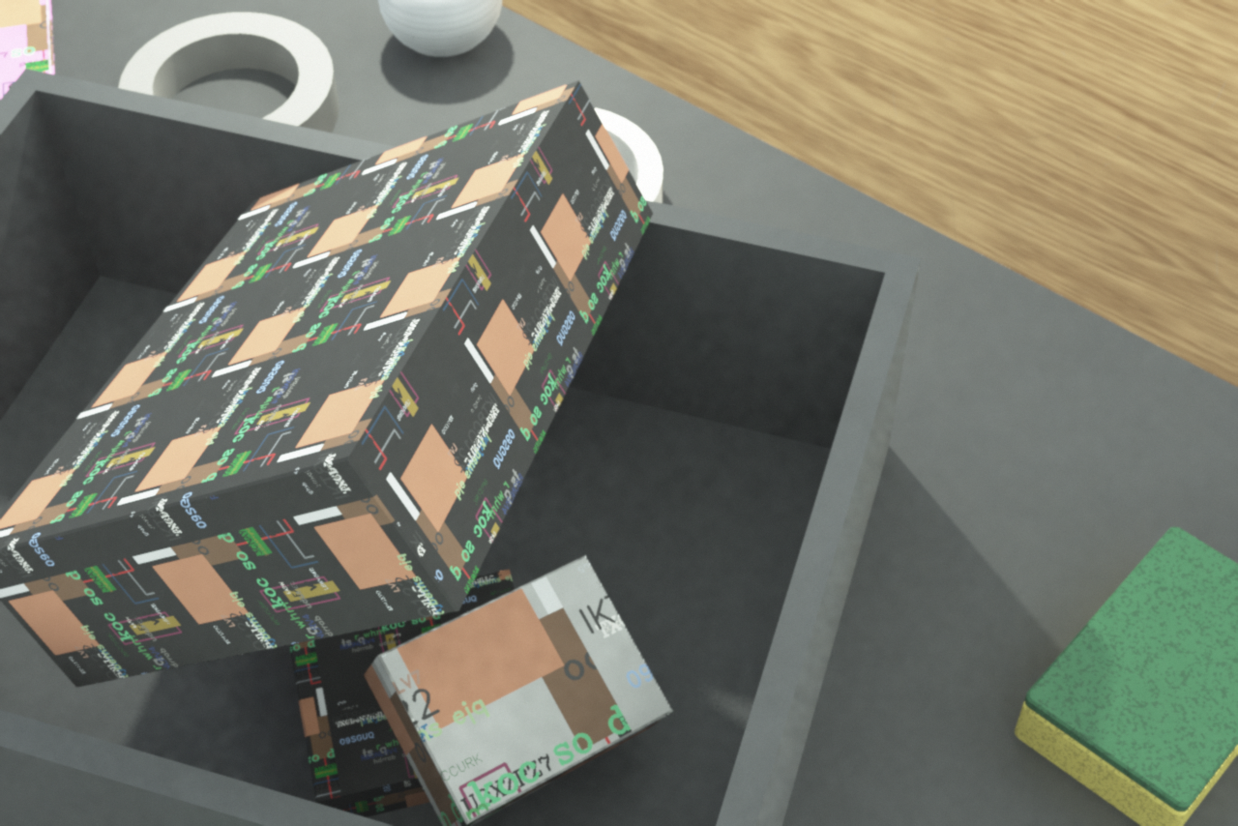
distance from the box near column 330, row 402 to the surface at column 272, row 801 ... 5 inches
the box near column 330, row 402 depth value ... 21 inches
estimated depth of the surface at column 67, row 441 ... 25 inches
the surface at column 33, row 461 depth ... 31 inches
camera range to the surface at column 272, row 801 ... 22 inches
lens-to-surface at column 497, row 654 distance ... 26 inches
